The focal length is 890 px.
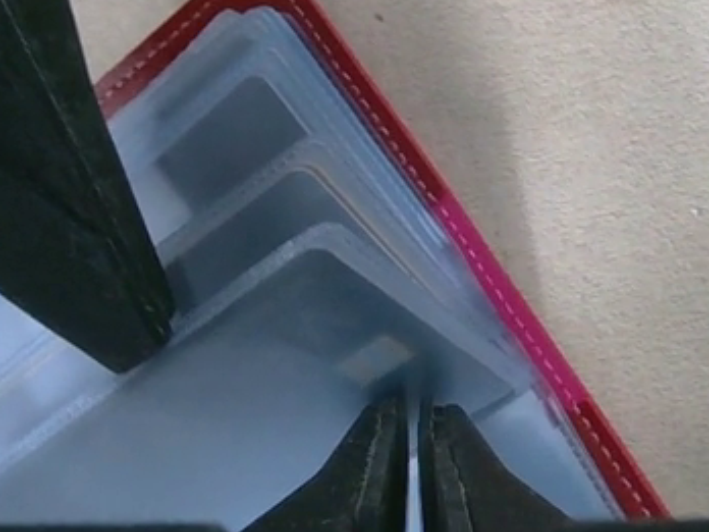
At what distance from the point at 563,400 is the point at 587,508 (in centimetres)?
2.0

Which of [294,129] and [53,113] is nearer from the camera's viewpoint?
[53,113]

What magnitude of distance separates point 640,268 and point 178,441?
3.19 inches

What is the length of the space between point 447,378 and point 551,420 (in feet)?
0.077

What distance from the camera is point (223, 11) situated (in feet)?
0.546

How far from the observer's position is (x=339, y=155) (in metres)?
0.145

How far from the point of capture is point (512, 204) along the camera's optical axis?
0.514 ft

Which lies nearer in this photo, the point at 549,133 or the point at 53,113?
the point at 53,113

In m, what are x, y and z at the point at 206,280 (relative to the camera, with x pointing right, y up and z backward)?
(-0.022, -0.002, -0.134)

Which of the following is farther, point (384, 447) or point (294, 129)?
point (294, 129)

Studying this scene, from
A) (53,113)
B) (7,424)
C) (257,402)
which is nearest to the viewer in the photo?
(53,113)

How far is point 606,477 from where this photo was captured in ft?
0.502

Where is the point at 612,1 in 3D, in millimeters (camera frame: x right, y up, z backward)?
(44, 45, -145)

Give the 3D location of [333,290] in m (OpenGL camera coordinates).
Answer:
(-0.003, -0.003, -0.126)

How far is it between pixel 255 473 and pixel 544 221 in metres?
0.065

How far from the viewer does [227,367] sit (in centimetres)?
13.1

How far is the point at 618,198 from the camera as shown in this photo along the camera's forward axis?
14.9 centimetres

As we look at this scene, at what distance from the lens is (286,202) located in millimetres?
137

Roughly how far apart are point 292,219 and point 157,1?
0.069 metres

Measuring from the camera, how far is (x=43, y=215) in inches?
4.81

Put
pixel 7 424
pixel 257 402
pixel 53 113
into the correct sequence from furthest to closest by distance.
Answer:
pixel 7 424 > pixel 257 402 > pixel 53 113

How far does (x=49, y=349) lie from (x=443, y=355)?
0.224 ft

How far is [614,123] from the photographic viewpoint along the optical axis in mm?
148
